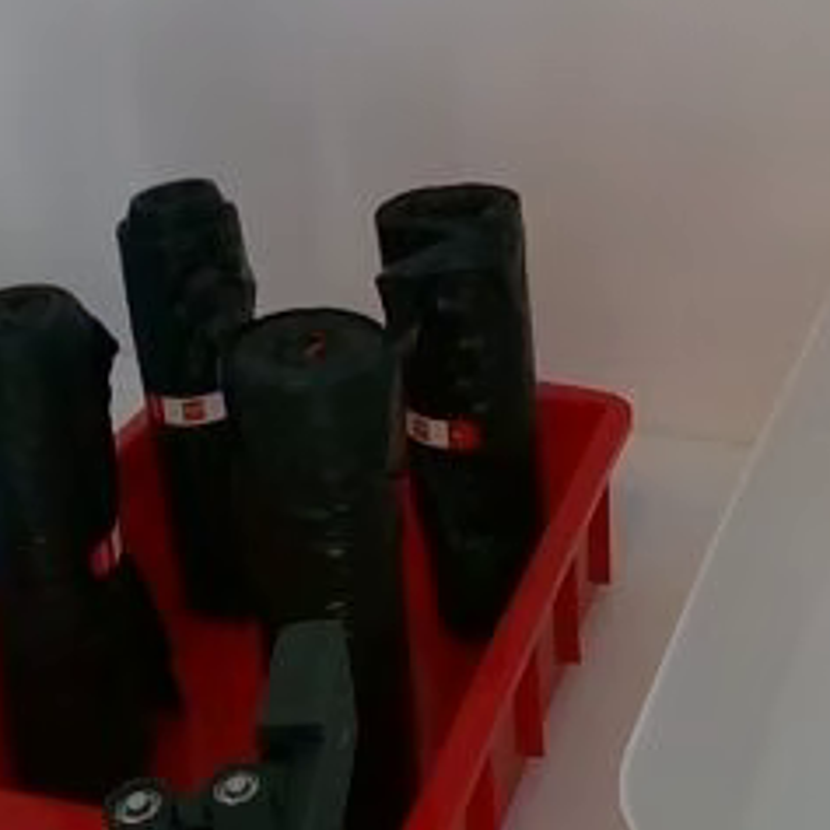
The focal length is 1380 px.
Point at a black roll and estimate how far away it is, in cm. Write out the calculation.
Pixel: (313, 372)
Endpoints: (256, 588), (399, 579)
Size in the image = sqrt((399 - 256)^2 + (588 - 579)^2) = 143 px
Actual size ≈ 3.8 cm
Depth = focal length * actual size / size in the image = 1380 * 3.8 / 143 = 36.7 cm
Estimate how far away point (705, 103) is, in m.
0.560
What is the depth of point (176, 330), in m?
0.453
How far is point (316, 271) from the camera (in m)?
0.644
